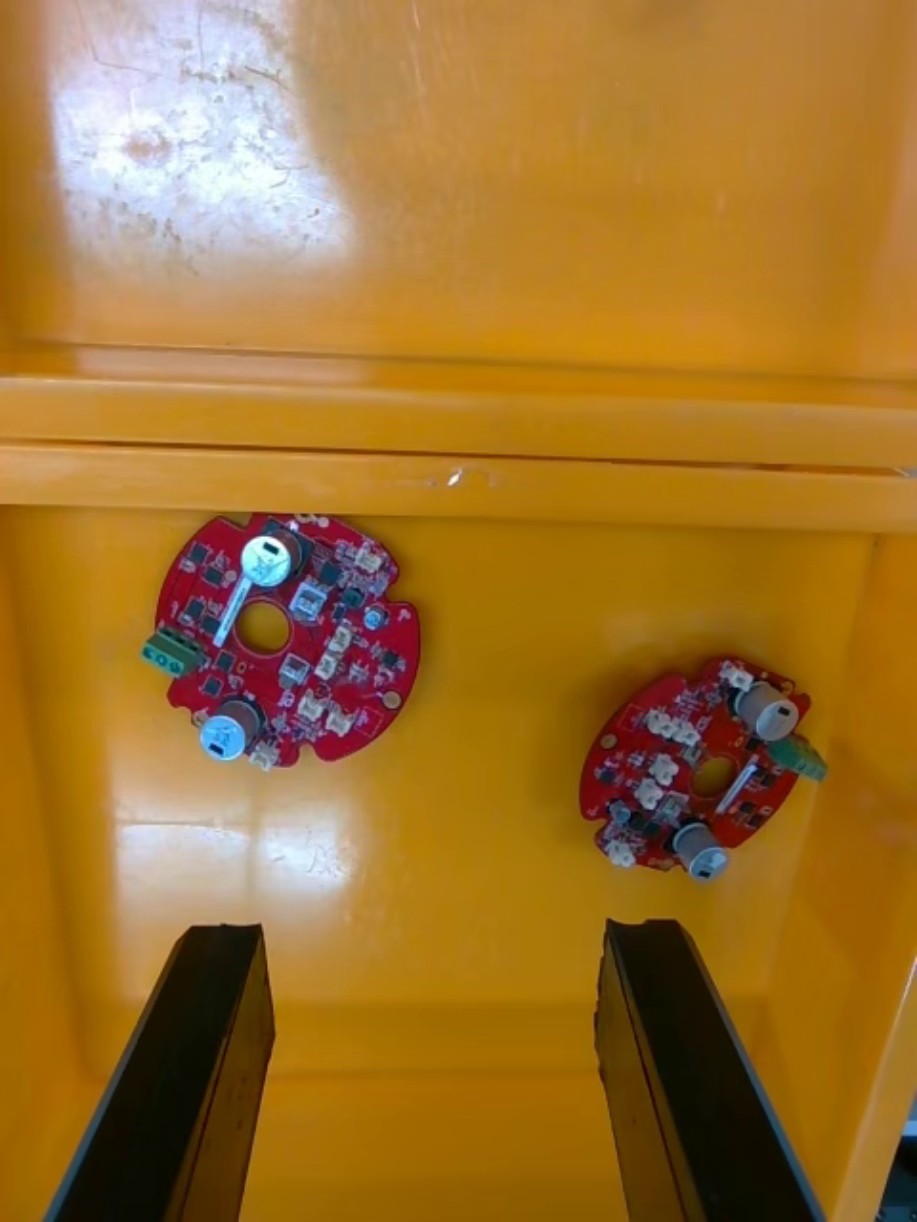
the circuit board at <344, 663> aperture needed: 3.6 in.
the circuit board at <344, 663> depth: 10.0 in.
